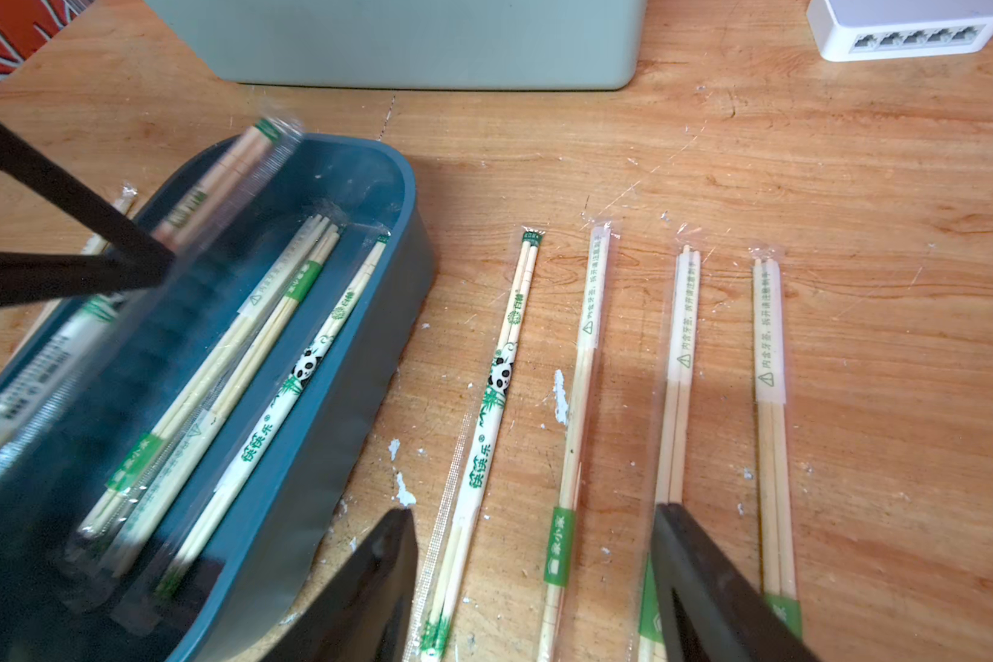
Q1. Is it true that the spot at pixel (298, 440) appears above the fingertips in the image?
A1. Yes.

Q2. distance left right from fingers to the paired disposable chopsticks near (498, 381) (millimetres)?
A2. For the paired disposable chopsticks near (498, 381): 20 mm to the left.

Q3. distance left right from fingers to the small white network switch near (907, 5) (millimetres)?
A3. For the small white network switch near (907, 5): 260 mm to the right.

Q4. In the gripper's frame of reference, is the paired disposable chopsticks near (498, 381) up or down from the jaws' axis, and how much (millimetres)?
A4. For the arm to point straight at the paired disposable chopsticks near (498, 381), its up/down shift in the tool frame is 48 mm down.

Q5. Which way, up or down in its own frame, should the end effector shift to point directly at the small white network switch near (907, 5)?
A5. For pointing at the small white network switch near (907, 5), the required vertical shift in gripper coordinates is up.

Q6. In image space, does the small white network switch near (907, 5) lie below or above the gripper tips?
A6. The small white network switch near (907, 5) appears above the gripper tips in the frame.

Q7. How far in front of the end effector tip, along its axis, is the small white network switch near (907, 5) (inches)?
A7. About 11.0 in.

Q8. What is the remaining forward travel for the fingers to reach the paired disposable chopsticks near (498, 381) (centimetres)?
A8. 11.4 cm in the pointing direction.

